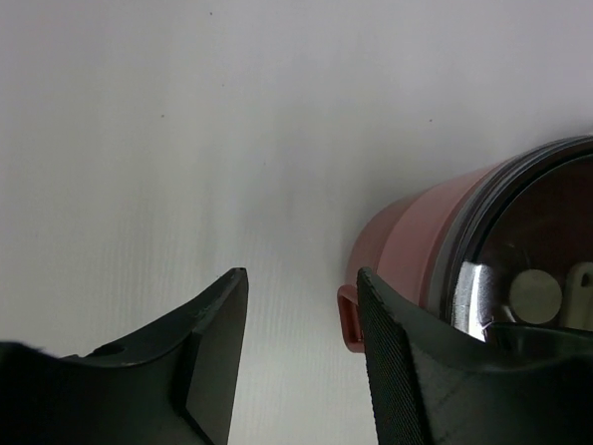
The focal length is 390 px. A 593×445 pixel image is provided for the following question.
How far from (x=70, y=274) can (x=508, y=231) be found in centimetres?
28.8

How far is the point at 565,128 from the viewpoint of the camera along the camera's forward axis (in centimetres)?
33.0

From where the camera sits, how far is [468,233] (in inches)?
5.27

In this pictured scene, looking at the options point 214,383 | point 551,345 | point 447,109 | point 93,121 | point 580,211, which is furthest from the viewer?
point 447,109

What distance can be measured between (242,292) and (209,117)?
20.3cm

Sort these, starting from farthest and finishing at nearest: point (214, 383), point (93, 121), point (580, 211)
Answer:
point (93, 121) > point (580, 211) > point (214, 383)

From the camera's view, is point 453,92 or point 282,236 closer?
point 282,236

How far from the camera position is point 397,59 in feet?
1.05

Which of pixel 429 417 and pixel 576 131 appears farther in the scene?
pixel 576 131

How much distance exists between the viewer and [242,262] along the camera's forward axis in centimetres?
29.9

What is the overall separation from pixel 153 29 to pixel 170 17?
16 millimetres

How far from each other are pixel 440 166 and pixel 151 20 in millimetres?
256

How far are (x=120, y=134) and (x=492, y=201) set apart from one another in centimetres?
26.5

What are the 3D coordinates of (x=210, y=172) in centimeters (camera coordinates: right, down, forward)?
(-6.6, -3.9, 30.0)

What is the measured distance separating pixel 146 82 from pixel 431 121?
229 millimetres

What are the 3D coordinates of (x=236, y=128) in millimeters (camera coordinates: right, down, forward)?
(-47, -73, 304)

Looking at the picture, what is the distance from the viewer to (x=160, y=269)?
11.52 inches

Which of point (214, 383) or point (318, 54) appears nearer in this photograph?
point (214, 383)

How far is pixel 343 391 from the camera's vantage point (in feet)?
0.98

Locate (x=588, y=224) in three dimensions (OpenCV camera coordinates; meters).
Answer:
(0.110, 0.001, 0.144)

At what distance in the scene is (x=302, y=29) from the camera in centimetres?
31.4

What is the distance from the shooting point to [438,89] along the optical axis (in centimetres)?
32.2

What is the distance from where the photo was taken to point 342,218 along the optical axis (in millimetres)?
308
